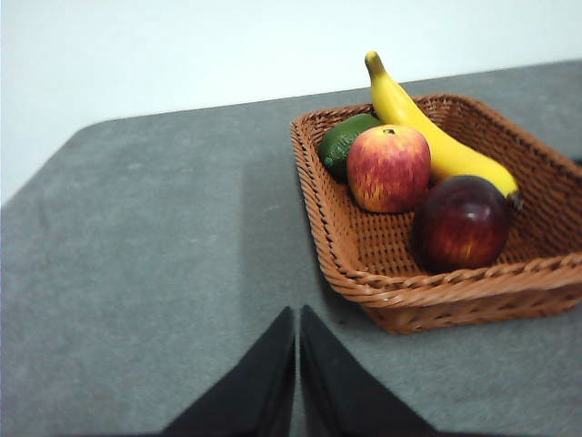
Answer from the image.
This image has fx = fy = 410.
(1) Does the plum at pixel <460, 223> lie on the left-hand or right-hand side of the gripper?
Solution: Right, as far as I can tell.
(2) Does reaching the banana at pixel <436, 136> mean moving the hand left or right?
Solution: right
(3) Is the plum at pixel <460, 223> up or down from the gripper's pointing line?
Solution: To aim directly at the plum at pixel <460, 223>, the end effector must shift, in its own frame, down.
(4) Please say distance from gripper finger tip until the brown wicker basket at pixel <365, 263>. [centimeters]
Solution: That's about 18.8 cm.
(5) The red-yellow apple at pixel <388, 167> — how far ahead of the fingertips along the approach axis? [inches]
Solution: About 8.3 in, forward only.
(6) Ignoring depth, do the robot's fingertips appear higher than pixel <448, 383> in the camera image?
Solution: Yes.
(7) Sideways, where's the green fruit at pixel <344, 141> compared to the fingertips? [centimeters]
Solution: About 4.2 cm to the right, I think.
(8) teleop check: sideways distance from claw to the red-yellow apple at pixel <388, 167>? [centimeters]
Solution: 7.0 cm to the right.
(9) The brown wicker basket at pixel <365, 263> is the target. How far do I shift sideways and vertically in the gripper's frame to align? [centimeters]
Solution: You'd move 4.9 cm to the right and 6.6 cm down.
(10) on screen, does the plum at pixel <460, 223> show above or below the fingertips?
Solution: In the frame, the plum at pixel <460, 223> is above the fingertips.
